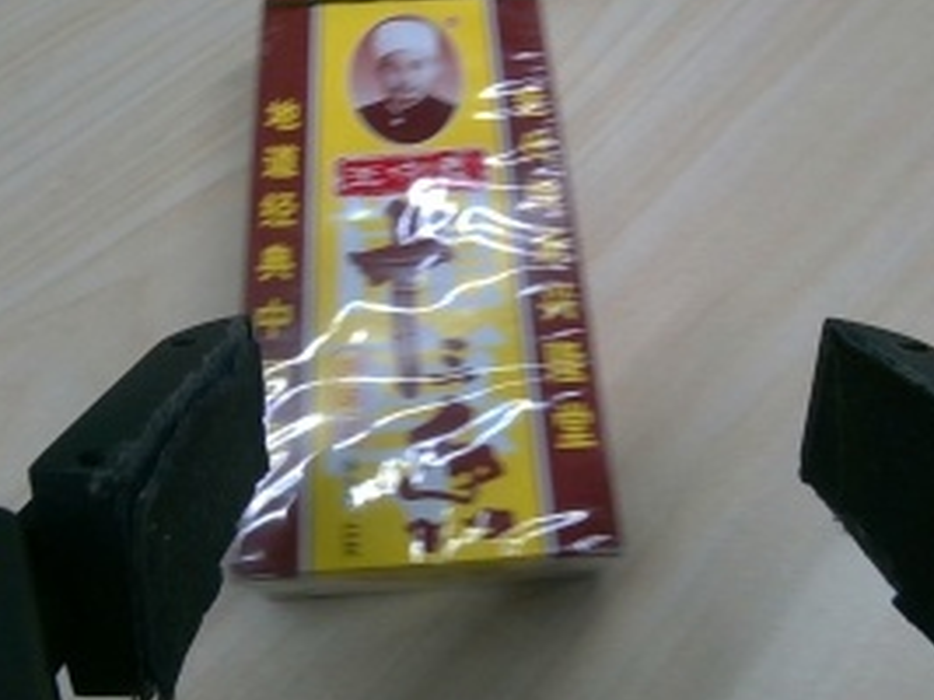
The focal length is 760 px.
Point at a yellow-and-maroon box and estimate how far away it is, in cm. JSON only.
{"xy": [439, 477], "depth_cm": 11.8}
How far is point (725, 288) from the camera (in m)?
0.159
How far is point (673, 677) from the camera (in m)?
0.129
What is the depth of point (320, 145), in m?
0.144
